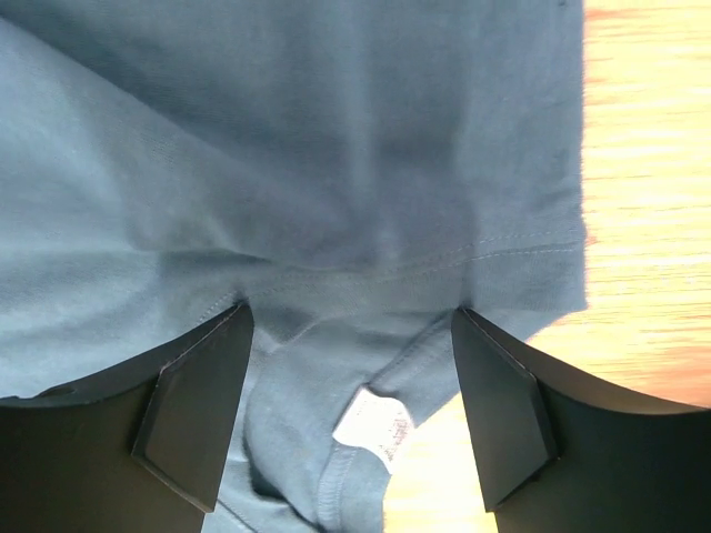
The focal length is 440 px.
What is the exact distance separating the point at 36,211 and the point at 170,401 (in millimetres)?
86

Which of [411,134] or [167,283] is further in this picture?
[167,283]

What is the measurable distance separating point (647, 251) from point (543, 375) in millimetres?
91

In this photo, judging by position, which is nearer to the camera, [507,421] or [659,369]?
[507,421]

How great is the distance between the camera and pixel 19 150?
122mm

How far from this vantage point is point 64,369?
6.33 inches

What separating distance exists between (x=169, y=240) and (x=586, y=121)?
131mm

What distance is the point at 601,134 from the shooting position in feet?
0.422

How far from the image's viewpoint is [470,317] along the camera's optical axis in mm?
133

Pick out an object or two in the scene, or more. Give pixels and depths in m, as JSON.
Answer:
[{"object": "white tag", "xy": [377, 426], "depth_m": 0.178}]

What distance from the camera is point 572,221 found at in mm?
139

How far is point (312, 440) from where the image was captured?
0.181 meters

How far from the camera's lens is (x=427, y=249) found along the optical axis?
0.138 metres

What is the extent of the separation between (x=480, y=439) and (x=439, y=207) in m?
0.067

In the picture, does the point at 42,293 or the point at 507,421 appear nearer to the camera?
the point at 507,421

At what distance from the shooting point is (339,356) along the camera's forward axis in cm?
16.1

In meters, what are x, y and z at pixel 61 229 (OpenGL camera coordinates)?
(-0.091, 0.011, -0.133)

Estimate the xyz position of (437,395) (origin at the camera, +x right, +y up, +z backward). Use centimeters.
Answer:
(3.2, -5.1, -17.2)
